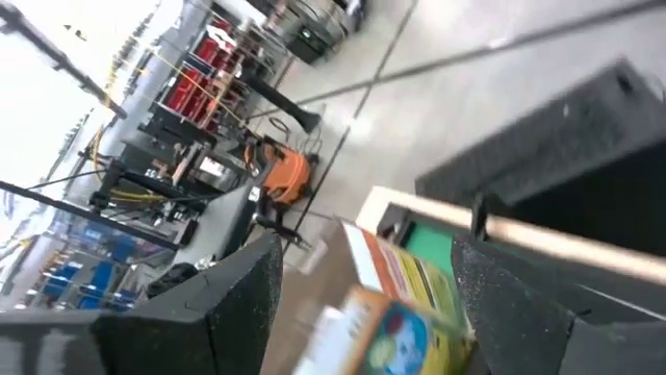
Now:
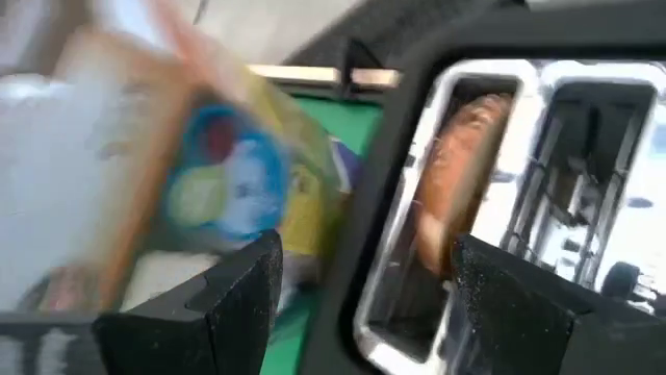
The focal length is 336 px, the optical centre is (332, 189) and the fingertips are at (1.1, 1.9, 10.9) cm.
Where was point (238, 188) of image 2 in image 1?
[401, 349]
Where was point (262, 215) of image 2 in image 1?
[409, 364]
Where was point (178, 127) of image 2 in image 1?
[377, 323]
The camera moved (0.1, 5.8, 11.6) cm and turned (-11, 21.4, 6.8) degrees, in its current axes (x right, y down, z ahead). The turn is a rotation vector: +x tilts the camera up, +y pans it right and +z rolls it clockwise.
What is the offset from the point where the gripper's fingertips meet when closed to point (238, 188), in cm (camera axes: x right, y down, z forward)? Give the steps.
Same point in image 1: (401, 349)
Lens distortion: small
With the camera's turn undone = (401, 349) rotated by (11, -21.4, -6.8) degrees = (287, 272)
Disparity in y = 272 - 188 = 84 px
Pixels from centre = 272 - 189 = 83 px
Depth = (focal length * move down - pixels from centre * move ahead) / disparity = (336 * 5.8 - 83 * 11.6) / 84 = (1948.8 - 962.8) / 84 = 986 / 84 = 11.7 cm
Right of the camera = (x - centre x) * depth / focal length = (238 - 332) * 11.7 / 336 = -3.3 cm
Down from the camera = (y - centre y) * depth / focal length = (188 - 189) * 11.7 / 336 = 0.0 cm
From the fingertips = (right, down, depth) - fingertips = (-3.3, 0.0, 11.7) - (1.1, 1.9, 10.9) = (-4.4, -1.9, 0.8) cm
Between the fingers? maybe
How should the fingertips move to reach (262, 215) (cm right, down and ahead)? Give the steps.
Same point in image 1: (409, 364)
Lens distortion: small
With the camera's turn undone = (409, 364) rotated by (11, -21.4, -6.8) degrees = (296, 283)
Disparity in y = 283 - 215 = 68 px
Pixels from centre = 283 - 189 = 94 px
Depth = (focal length * move down - pixels from centre * move ahead) / disparity = (336 * 5.8 - 94 * 11.6) / 68 = (1948.8 - 1090.4) / 68 = 858.4 / 68 = 12.6 cm
Right of the camera = (x - centre x) * depth / focal length = (262 - 332) * 12.6 / 336 = -2.6 cm
Down from the camera = (y - centre y) * depth / focal length = (215 - 189) * 12.6 / 336 = 1.0 cm
From the fingertips = (right, down, depth) - fingertips = (-2.6, 1.0, 12.6) - (1.1, 1.9, 10.9) = (-3.7, -0.9, 1.7) cm
Between the fingers? no
